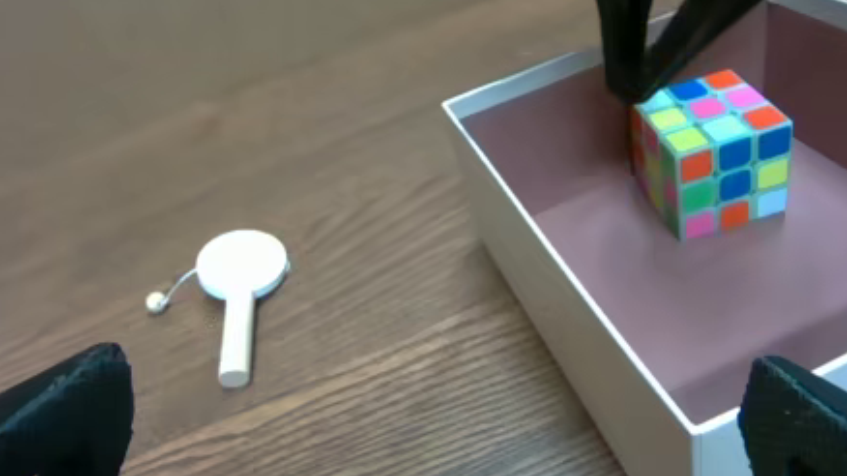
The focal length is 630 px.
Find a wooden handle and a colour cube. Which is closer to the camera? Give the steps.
Wooden handle: pixel (238, 300), depth ≈ 33.3 cm
Colour cube: pixel (712, 134), depth ≈ 28.4 cm
Comparison: 28.4 < 33.3
Closer: colour cube
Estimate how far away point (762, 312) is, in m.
0.27
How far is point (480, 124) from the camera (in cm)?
31.0
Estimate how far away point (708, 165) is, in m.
0.29
